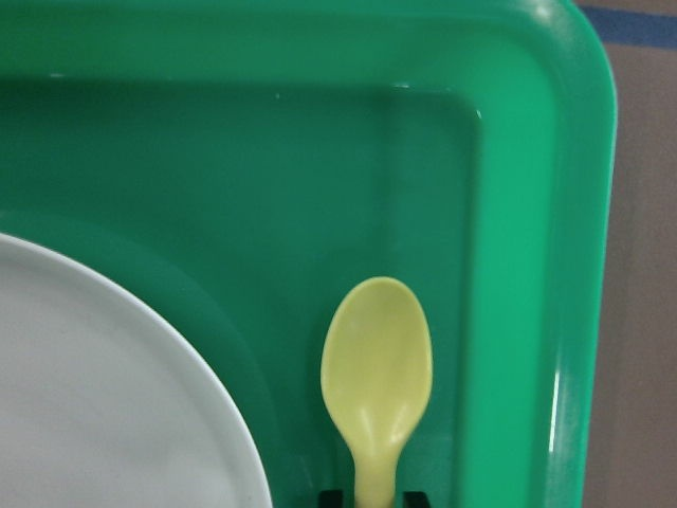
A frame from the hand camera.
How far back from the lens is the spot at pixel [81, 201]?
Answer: Its depth is about 14.7cm.
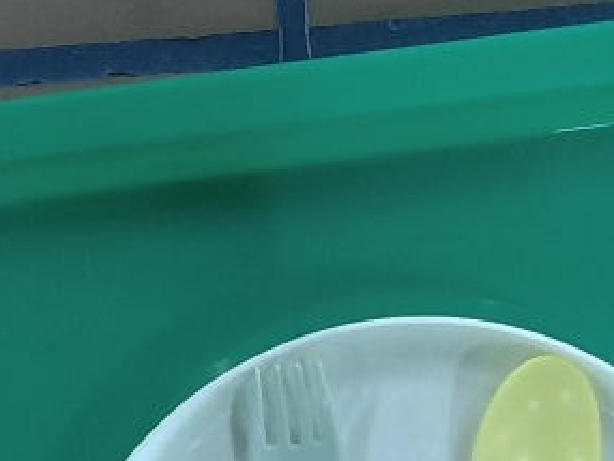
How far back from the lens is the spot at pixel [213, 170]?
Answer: Its depth is about 26.4cm.
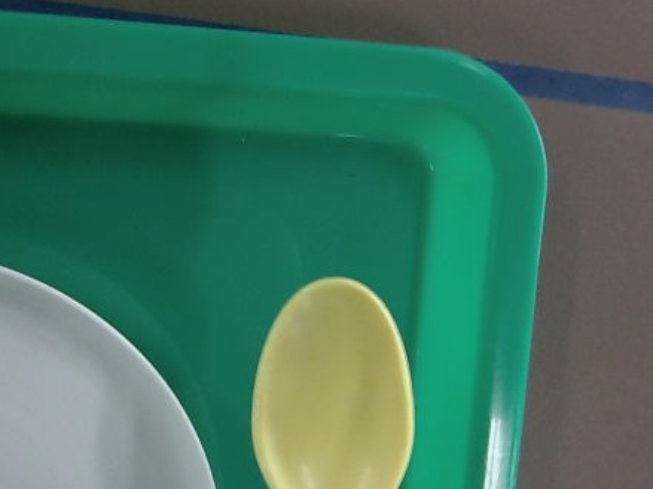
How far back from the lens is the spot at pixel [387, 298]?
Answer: Its depth is about 23.1cm.
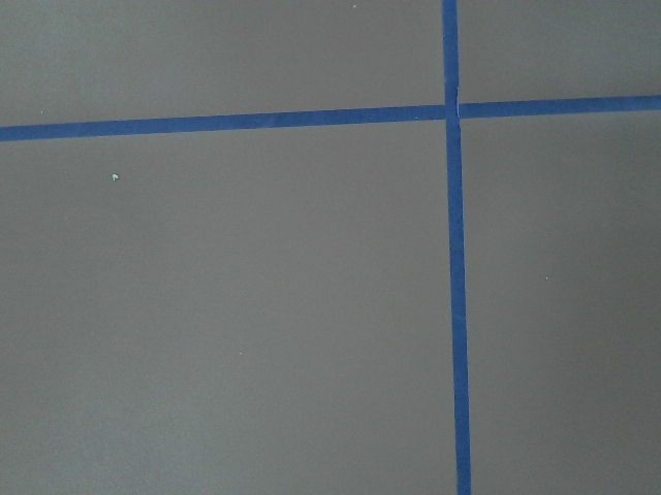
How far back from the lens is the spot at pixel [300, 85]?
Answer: Its depth is about 32.8cm.
